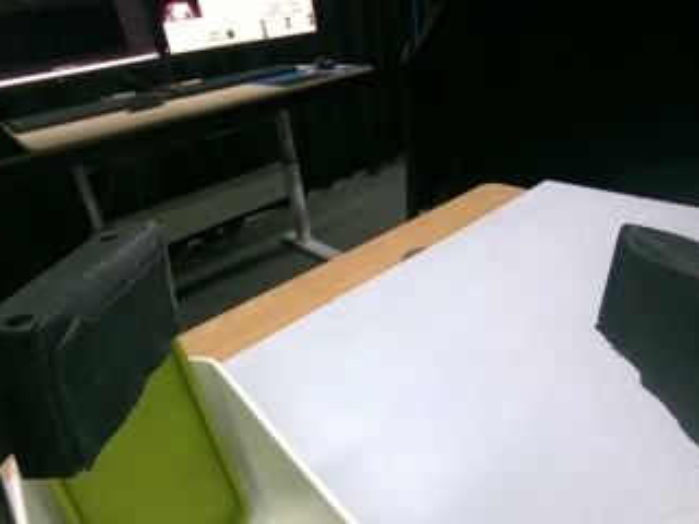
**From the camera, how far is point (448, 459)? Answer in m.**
0.29m

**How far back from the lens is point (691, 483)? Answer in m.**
0.26m

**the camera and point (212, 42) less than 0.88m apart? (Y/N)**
N

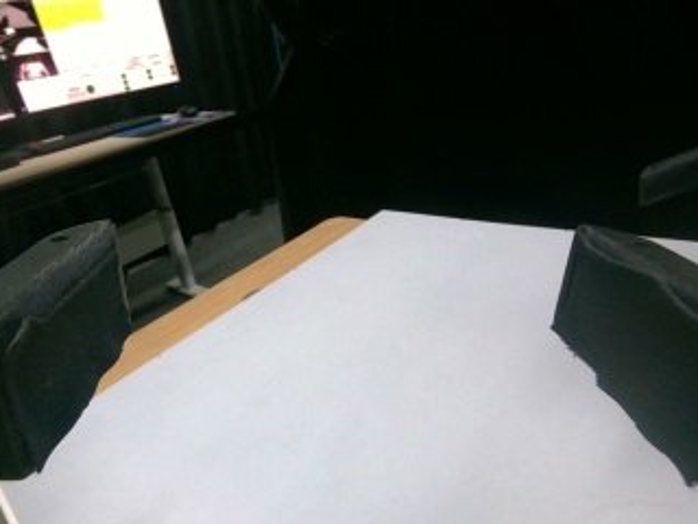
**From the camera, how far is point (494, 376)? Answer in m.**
0.37m

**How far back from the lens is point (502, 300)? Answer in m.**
0.46m

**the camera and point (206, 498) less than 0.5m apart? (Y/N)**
Y

